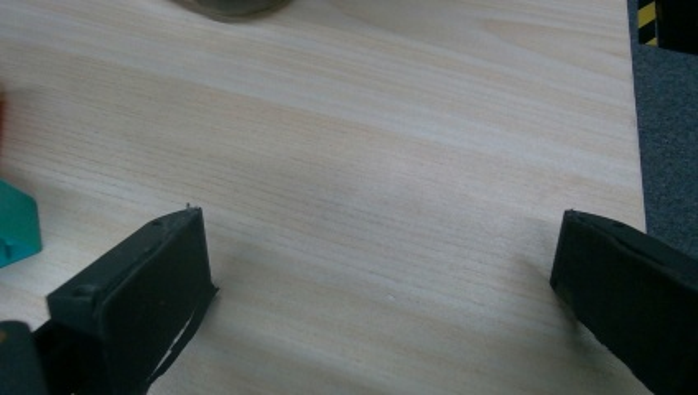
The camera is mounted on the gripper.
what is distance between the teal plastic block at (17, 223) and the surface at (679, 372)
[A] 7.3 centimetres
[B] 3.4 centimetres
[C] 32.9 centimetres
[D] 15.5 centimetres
D
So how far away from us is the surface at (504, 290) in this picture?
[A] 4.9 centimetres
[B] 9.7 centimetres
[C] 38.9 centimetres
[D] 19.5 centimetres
B
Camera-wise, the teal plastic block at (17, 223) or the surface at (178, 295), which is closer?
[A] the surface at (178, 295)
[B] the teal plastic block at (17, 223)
A
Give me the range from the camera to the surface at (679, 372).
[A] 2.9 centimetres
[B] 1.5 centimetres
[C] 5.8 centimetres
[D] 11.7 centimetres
C
